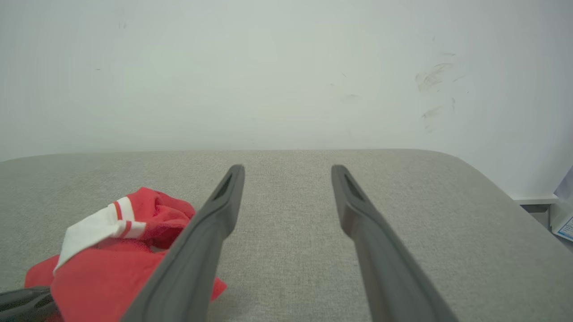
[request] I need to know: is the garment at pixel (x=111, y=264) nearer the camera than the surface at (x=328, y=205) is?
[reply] yes
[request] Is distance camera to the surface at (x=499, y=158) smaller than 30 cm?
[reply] no
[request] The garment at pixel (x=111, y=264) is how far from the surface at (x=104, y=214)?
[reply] I'd say 60 mm.
